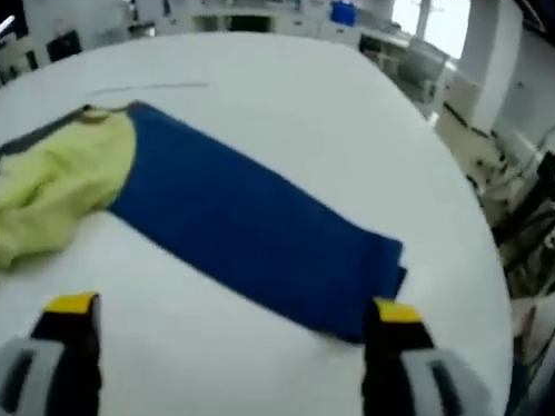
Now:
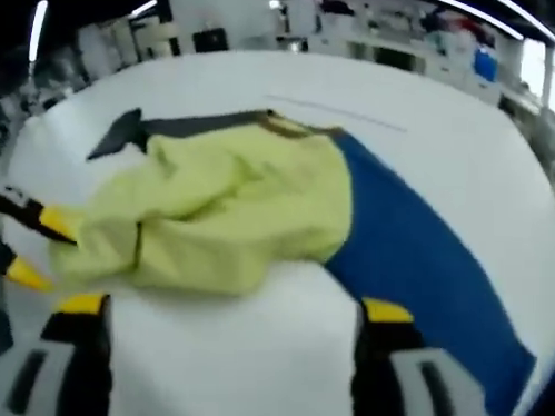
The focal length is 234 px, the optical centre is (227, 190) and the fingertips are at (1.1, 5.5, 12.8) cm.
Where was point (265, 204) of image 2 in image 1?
[70, 179]
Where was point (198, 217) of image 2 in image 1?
[31, 203]
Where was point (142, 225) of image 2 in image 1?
out of view
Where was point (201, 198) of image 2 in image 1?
[26, 188]
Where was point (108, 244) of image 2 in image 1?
out of view
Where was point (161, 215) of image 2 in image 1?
[3, 209]
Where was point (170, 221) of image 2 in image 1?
[8, 210]
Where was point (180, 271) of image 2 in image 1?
[17, 244]
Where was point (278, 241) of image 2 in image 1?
[71, 202]
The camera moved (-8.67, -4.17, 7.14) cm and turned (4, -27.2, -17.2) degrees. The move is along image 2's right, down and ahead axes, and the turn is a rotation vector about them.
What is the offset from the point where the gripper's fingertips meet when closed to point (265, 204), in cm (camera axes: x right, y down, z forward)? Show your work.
In image 1: (70, 179)
Lens distortion: too large to triangulate
Depth ≈ 20.0 cm
Right of the camera = (x − centre x) × depth ÷ focal length = (265 − 227) × 20.0 ÷ 234 = 3.2 cm
Down from the camera = (y − centre y) × depth ÷ focal length = (204 − 190) × 20.0 ÷ 234 = 1.2 cm
Offset = (right, down, depth) − fingertips = (3.2, 1.2, 20.0) − (1.1, 5.5, 12.8) = (2.1, -4.3, 7.2) cm
Between the fingers? no
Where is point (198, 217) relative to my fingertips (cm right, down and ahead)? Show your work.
In image 1: (31, 203)
Lens distortion: too large to triangulate
Depth ≈ 19.7 cm
Right of the camera = (x − centre x) × depth ÷ focal length = (198 − 227) × 19.7 ÷ 234 = -2.4 cm
Down from the camera = (y − centre y) × depth ÷ focal length = (217 − 190) × 19.7 ÷ 234 = 2.3 cm
Offset = (right, down, depth) − fingertips = (-2.4, 2.3, 19.7) − (1.1, 5.5, 12.8) = (-3.5, -3.2, 6.9) cm
Between the fingers? no
